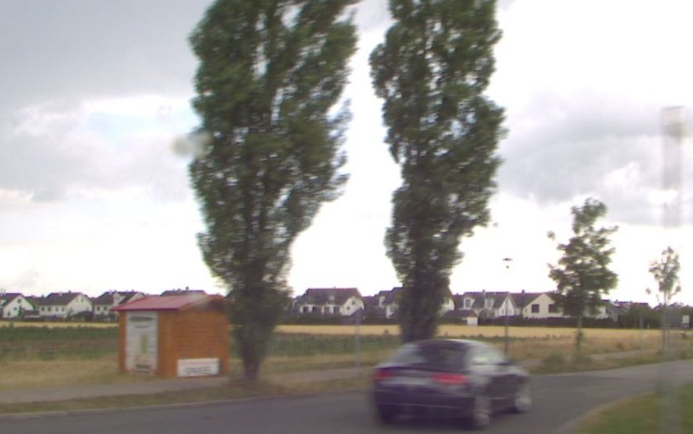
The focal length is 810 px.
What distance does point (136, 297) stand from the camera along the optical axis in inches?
1006

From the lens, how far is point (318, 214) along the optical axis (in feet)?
60.3

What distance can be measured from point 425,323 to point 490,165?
4871mm

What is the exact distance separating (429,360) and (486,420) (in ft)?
6.34

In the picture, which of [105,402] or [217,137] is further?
[217,137]

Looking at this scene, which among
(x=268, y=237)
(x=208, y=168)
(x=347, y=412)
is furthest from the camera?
(x=208, y=168)

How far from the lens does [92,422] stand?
43.9 feet

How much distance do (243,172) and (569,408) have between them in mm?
8456

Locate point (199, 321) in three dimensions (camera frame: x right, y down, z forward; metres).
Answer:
(-4.45, 3.08, 24.63)

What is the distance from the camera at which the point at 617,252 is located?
35.4m

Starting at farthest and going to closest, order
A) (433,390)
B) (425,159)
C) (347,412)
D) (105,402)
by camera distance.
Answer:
(425,159) > (105,402) > (347,412) > (433,390)

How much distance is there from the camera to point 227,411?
15.3 metres

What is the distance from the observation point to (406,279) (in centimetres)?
2400

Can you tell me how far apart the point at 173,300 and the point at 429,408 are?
14092 mm

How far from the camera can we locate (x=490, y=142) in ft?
78.4

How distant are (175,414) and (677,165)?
10237 mm

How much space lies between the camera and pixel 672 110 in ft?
24.7

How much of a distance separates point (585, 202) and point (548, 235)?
238cm

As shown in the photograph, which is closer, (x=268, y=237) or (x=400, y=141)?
(x=268, y=237)

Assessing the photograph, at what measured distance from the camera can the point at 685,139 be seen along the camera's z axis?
26.3 ft

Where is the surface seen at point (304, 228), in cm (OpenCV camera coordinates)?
(-93, 25, 1833)

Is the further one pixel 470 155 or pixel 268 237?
pixel 470 155

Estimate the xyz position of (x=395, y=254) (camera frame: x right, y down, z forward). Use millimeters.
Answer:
(1496, 1081, 24261)
